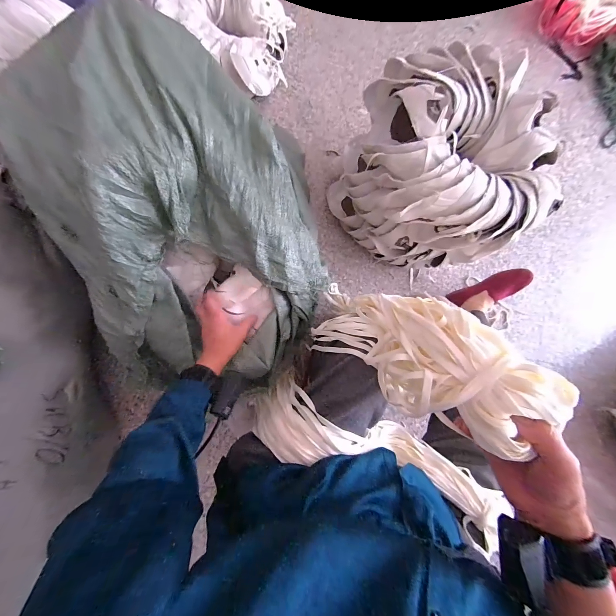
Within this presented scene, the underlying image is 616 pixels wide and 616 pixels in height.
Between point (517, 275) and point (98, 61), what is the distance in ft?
3.284

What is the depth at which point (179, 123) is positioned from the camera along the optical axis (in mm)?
406

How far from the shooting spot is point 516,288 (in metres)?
0.756

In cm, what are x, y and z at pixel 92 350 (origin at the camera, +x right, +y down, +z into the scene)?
(-51.5, 10.1, 61.9)

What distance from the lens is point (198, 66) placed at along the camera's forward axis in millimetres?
463

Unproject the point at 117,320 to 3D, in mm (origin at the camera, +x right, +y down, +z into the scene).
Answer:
(-382, 24, 518)

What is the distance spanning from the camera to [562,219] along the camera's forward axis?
0.963 m

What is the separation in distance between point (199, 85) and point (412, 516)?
737mm

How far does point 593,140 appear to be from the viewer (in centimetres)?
102.3

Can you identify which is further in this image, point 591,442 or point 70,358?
point 591,442

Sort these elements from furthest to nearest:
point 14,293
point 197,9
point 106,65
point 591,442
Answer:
point 591,442 → point 197,9 → point 14,293 → point 106,65

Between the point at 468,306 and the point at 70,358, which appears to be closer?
the point at 70,358

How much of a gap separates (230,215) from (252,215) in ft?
0.141

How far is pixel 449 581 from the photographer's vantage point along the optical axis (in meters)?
0.221

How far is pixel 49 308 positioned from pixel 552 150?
1.129m

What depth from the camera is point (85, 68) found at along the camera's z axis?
36.5cm

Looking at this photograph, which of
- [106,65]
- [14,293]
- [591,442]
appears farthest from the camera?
[591,442]

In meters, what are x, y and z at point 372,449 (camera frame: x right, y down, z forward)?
(0.101, 0.224, 0.409)

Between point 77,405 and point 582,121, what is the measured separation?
76.09 inches

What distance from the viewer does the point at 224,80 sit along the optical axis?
493 millimetres

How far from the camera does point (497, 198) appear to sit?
522 millimetres

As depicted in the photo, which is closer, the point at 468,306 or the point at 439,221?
the point at 439,221

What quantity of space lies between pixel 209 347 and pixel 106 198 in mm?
268
